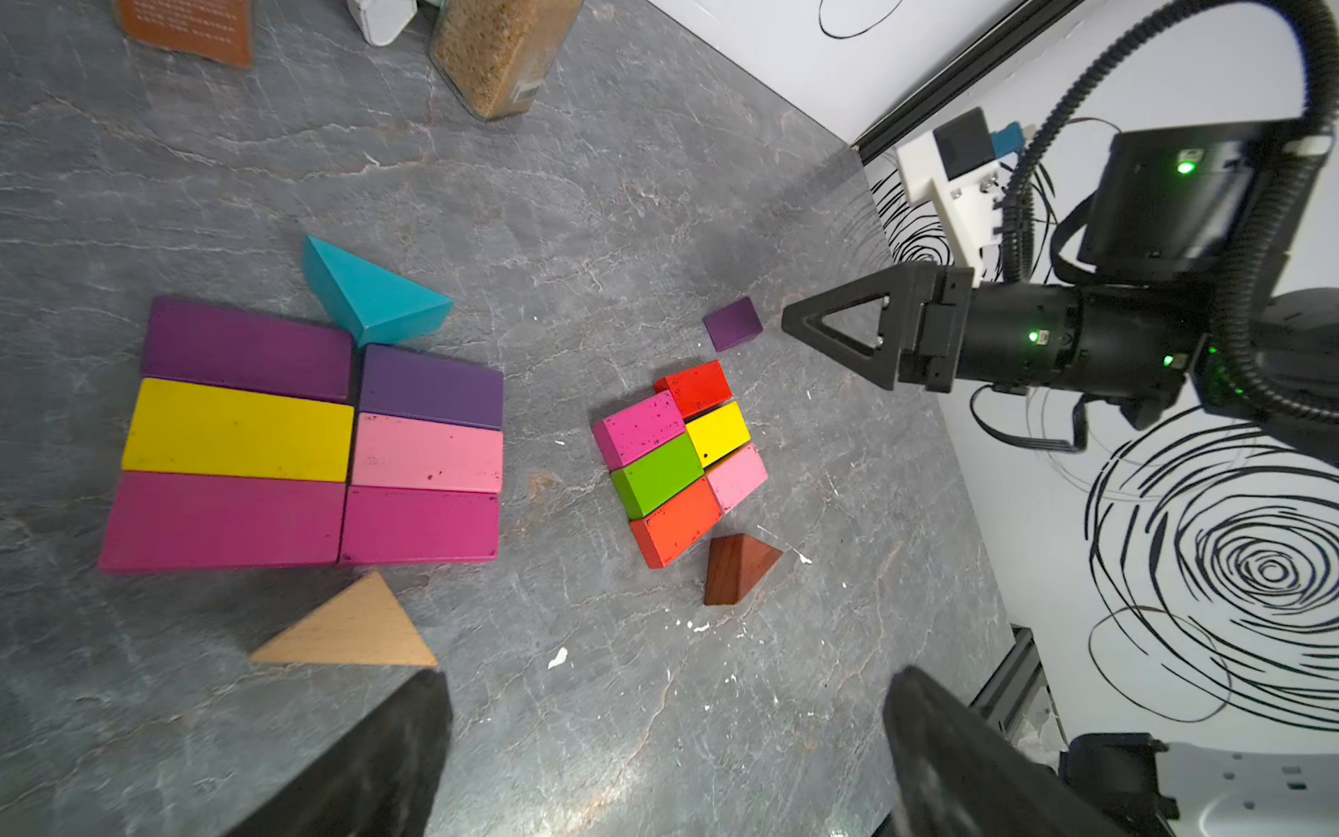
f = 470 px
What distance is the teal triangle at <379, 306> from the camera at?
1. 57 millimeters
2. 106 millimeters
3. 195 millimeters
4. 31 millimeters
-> 3
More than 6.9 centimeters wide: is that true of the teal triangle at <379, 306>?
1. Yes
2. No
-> 2
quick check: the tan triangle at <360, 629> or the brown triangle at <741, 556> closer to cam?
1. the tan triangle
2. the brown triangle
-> 1
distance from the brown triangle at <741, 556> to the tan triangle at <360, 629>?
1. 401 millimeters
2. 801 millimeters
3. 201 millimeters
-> 3
